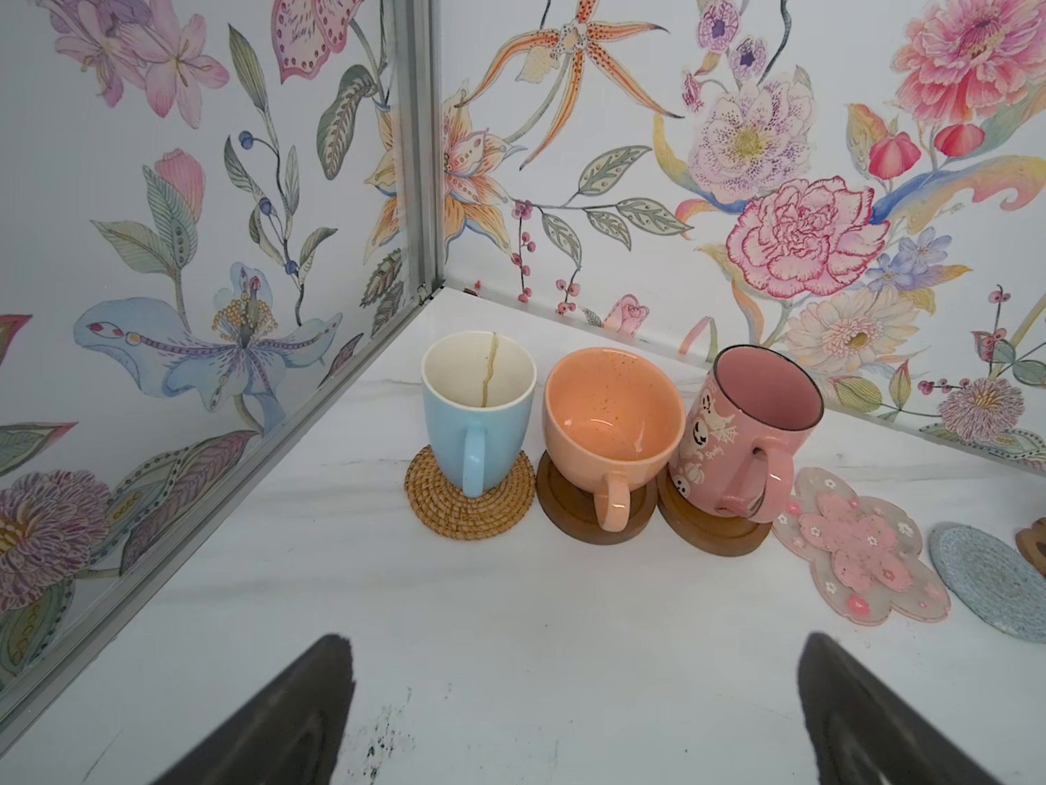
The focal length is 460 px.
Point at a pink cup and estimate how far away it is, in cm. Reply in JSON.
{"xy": [750, 420], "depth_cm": 32.7}
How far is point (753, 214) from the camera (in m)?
0.514
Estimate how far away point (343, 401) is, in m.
0.436
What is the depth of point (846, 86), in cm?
43.3
